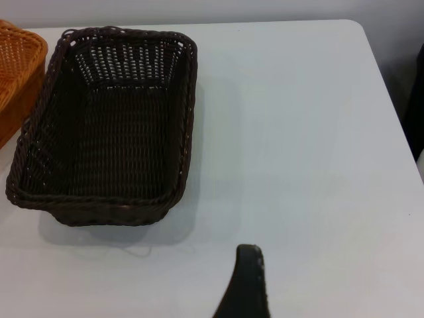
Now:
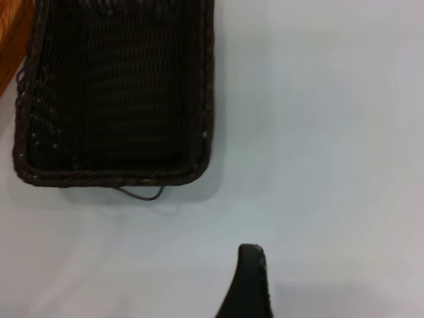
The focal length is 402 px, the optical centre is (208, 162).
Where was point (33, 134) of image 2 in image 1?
[27, 168]
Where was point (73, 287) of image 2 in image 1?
out of view
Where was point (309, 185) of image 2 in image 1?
[272, 232]
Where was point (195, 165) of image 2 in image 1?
[171, 196]
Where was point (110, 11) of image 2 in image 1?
[109, 87]
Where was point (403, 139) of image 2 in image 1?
[354, 199]
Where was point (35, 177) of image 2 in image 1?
[23, 199]
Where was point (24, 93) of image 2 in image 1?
[26, 133]
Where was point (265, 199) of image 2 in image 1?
[232, 243]
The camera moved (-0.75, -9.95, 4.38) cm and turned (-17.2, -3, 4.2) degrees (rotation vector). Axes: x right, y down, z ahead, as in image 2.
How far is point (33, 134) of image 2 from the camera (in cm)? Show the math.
Same point in image 1: (27, 168)
Lens distortion: small
Corrected for the turn = (27, 168) rotated by (17.2, 3, -4.2) degrees = (42, 58)
Disparity in y = 58 - 134 = -76 px
Pixels from centre = 58 - 162 = -104 px
Depth = (focal length · move down - pixels from centre · move ahead) / disparity = (402 · (-9.95) - (-104) · 4.38) / (-76) = (-3999.9 - (-455.52)) / (-76) = -3544.38 / (-76) = 46.6 cm
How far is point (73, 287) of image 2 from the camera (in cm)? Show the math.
Same point in image 1: out of view, so can't triangulate
Depth ≈ 46.8 cm
